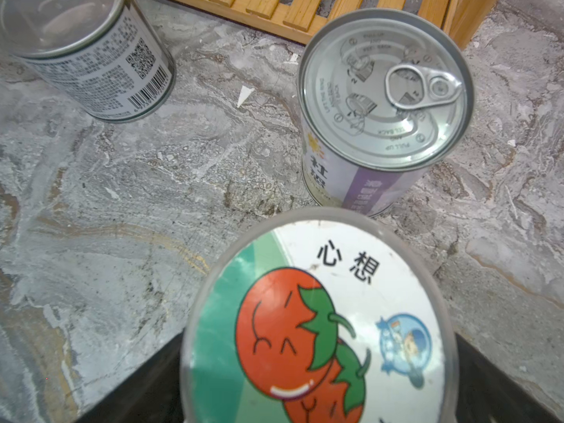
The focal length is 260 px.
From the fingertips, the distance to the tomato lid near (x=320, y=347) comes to 1.7 centimetres.
